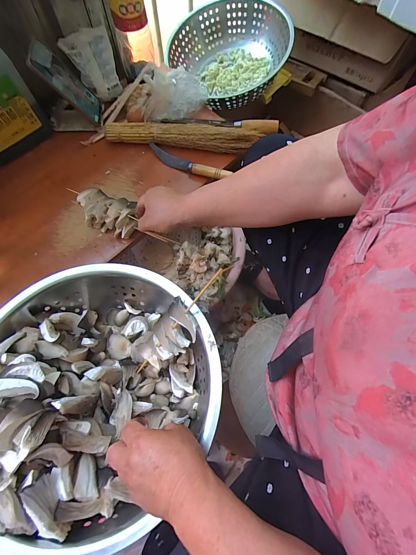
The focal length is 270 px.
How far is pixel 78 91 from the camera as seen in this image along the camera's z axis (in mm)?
596

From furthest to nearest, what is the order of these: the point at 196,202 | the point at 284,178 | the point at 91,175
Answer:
the point at 91,175 > the point at 196,202 > the point at 284,178

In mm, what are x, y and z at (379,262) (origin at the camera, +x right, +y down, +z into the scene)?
(111, -9, 173)

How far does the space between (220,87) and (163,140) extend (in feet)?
1.023

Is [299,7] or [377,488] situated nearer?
[377,488]

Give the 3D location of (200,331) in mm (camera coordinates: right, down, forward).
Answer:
(-11, 81, 402)

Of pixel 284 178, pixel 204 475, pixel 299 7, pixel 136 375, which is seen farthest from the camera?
pixel 299 7

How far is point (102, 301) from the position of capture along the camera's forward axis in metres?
0.500

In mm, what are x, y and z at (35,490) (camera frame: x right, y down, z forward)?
(-189, 233, 293)

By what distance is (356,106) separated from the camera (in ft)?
2.529

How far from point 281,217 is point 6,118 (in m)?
0.607

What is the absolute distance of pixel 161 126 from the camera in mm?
606

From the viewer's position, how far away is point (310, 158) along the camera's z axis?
288mm

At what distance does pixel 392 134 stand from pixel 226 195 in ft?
0.609

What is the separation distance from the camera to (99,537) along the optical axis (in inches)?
11.81

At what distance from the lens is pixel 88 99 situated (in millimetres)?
620

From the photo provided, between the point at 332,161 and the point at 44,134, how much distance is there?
0.672 meters

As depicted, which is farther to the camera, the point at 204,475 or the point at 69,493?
the point at 69,493

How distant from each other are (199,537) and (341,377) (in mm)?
193

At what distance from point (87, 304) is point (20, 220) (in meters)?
0.263

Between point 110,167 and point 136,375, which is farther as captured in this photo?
point 110,167

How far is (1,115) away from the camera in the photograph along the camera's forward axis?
54.6 cm

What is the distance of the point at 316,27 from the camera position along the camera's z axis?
0.732 m
